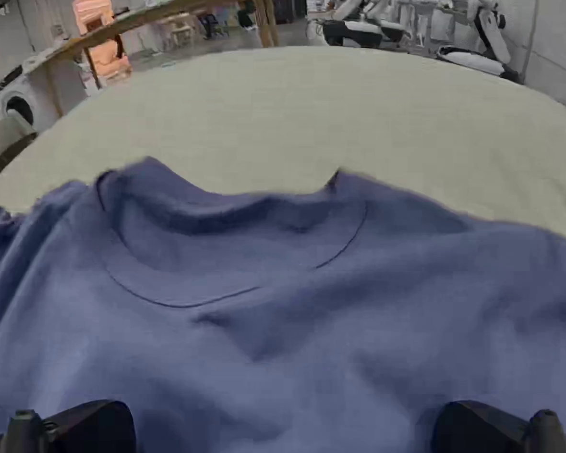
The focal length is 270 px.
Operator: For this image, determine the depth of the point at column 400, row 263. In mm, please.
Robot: The camera sees the point at column 400, row 263 at a depth of 155 mm.
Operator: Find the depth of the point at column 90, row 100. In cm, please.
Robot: The camera is separated from the point at column 90, row 100 by 63 cm.
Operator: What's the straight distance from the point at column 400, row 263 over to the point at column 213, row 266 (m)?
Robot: distance from the point at column 400, row 263 to the point at column 213, row 266 is roughly 0.12 m
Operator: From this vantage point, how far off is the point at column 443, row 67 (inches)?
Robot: The point at column 443, row 67 has a depth from the camera of 20 in.
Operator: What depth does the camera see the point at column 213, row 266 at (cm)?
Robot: The estimated depth of the point at column 213, row 266 from the camera is 17 cm.
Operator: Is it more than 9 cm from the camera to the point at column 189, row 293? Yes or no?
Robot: Yes.
